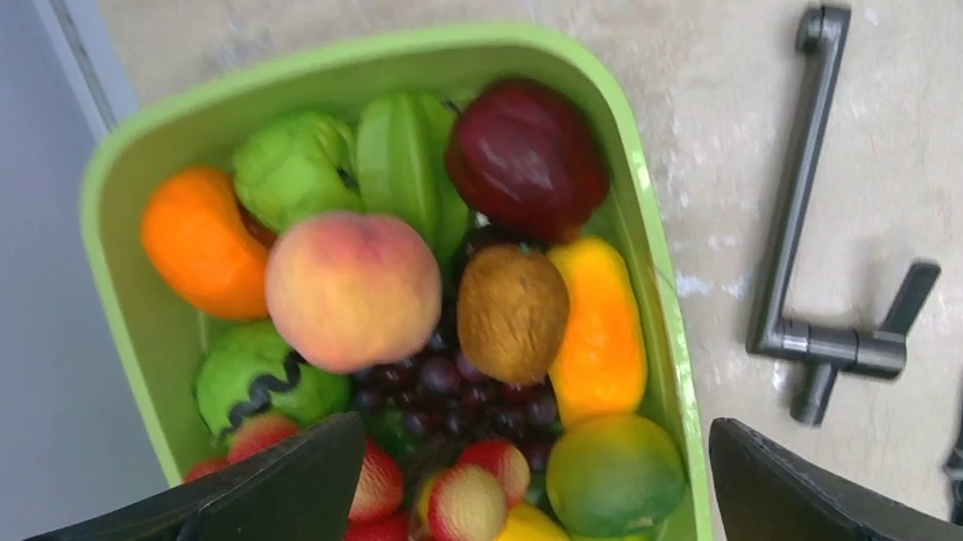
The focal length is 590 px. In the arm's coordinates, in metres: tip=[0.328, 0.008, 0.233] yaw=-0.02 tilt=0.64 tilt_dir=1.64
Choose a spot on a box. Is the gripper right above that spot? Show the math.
Box: at (446, 60)
Spot straight below the gripper: (563, 322)
Error right in the picture ≈ -0.056 m
Error up in the picture ≈ 0.122 m
Picture right, in the arm's axes = (cos(yaw), sin(yaw)) = (cos(-0.02), sin(-0.02)) = (1.000, -0.020)
Picture up, in the arm's axes = (-sin(yaw), cos(yaw)) = (0.020, 1.000)
Move = error right * picture right + error up * picture up = -0.056 * (1.000, -0.020) + 0.122 * (0.020, 1.000) = (-0.054, 0.123) m
Goal = tip + move = (0.328, 0.008) + (-0.054, 0.123) = (0.274, 0.131) m
Length of the move = sqrt((-0.054)^2 + 0.123^2) = 0.134 m
Lined up (within 0.02 m)? 0.134 >= 0.02, so no
